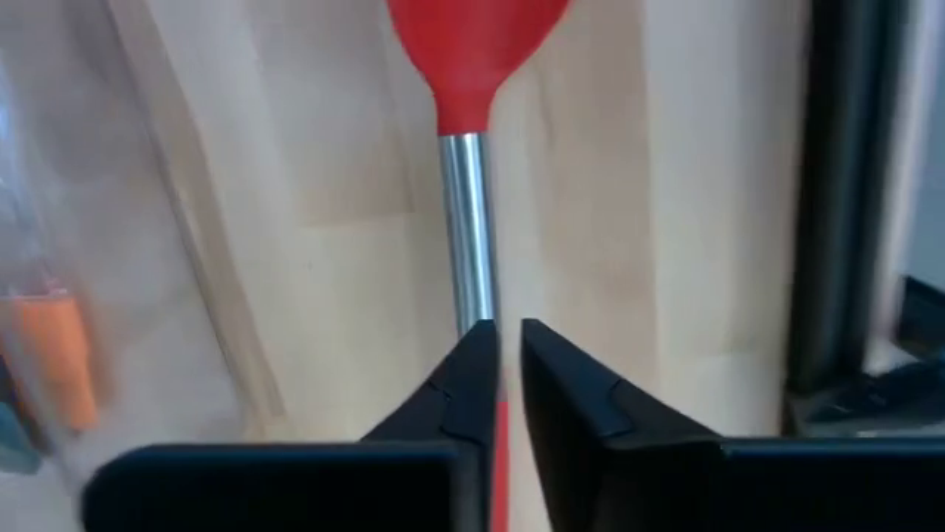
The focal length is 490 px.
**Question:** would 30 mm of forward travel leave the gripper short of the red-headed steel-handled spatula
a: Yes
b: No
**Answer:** a

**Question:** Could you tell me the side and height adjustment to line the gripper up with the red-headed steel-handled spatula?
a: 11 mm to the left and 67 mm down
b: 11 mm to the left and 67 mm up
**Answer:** b

